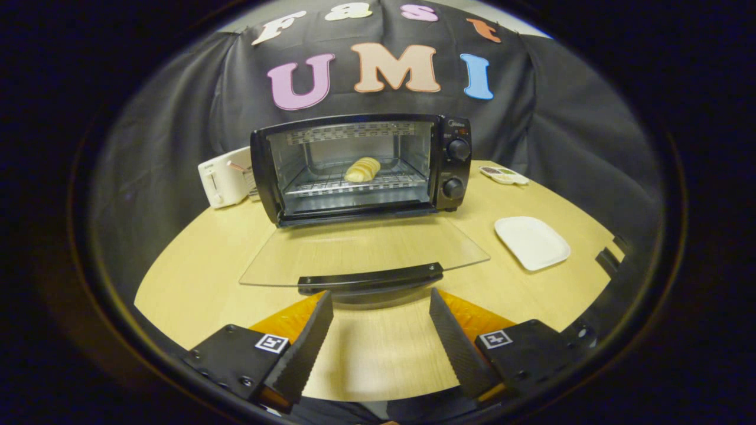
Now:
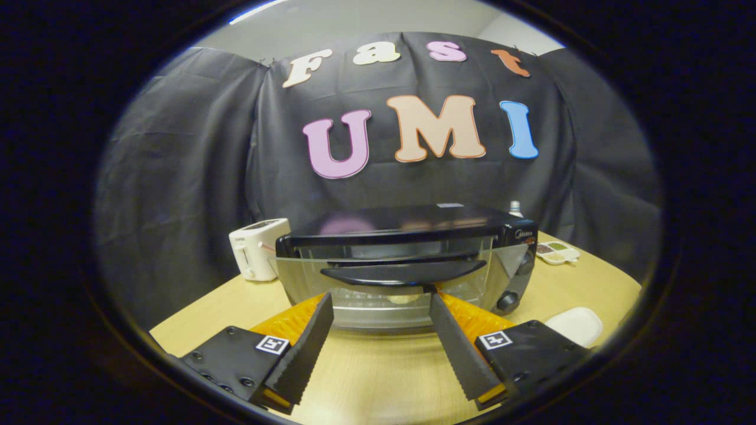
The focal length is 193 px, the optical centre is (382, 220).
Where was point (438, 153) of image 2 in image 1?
[395, 86]
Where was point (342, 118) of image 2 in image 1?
[307, 61]
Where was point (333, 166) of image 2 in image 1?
[295, 99]
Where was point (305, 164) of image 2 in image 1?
[267, 101]
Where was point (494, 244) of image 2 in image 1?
[432, 130]
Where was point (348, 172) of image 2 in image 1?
[308, 102]
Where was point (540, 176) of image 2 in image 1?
[493, 116]
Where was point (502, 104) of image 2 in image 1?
[463, 55]
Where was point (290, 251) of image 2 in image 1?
[267, 138]
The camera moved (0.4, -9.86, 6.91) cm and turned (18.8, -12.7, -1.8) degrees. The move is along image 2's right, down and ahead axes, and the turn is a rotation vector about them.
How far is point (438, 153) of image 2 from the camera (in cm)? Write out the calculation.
In image 1: (395, 86)
Lens distortion: too large to triangulate
Depth ≈ 66.0 cm
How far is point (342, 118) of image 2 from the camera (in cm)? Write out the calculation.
In image 1: (307, 61)
Lens distortion: too large to triangulate
Depth ≈ 68.3 cm
